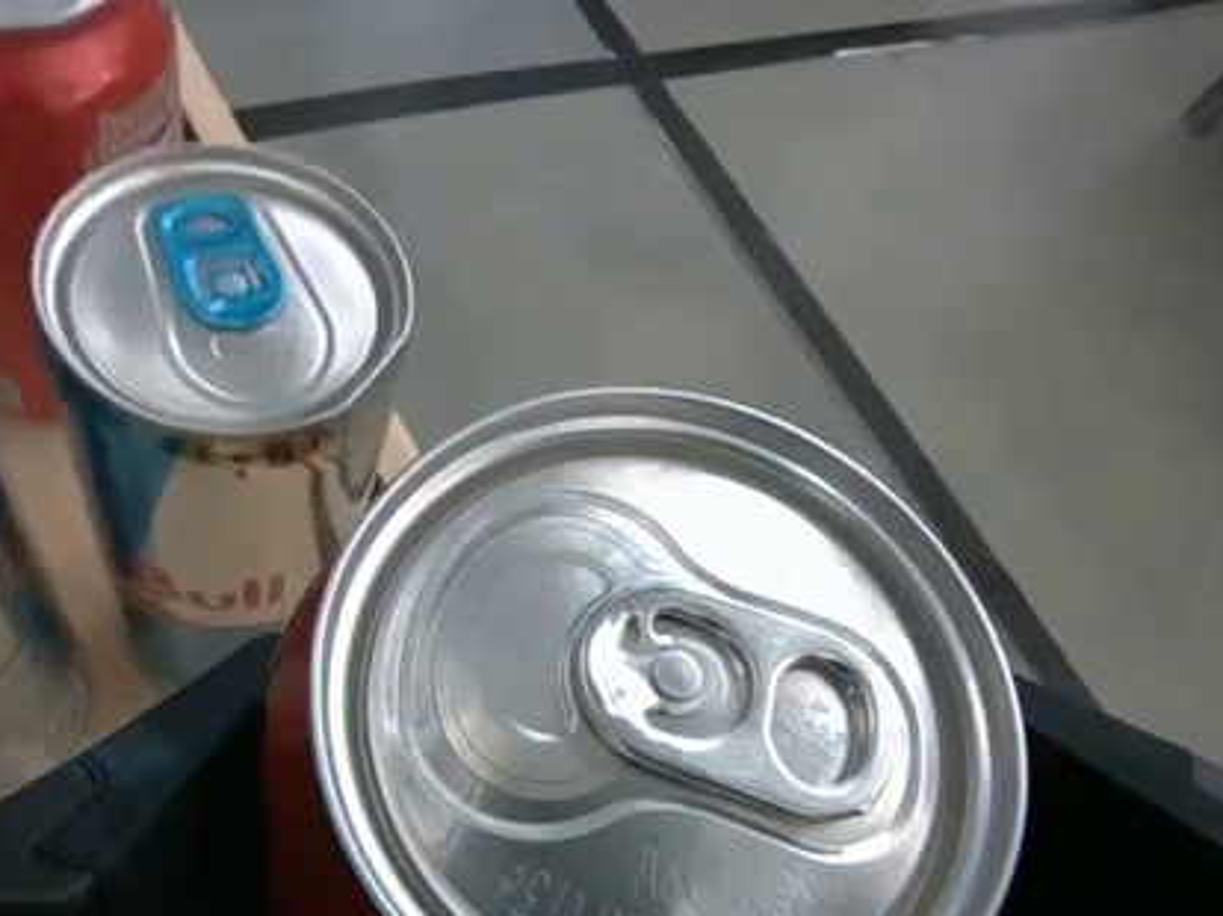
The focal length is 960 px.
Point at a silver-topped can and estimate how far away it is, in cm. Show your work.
Position in the image: (223, 270)
Endpoints: (77, 442), (399, 352)
Apparent span = sqrt((399 - 77)**2 + (442 - 352)**2) = 334 px
Actual span ~ 4.8 cm
Depth = focal length * actual span / apparent span = 960 * 4.8 / 334 = 13.8 cm
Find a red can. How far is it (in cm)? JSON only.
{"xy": [4, 93], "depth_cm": 16.7}
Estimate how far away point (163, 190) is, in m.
0.140
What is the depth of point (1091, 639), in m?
1.460
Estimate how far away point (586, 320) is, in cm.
149.3
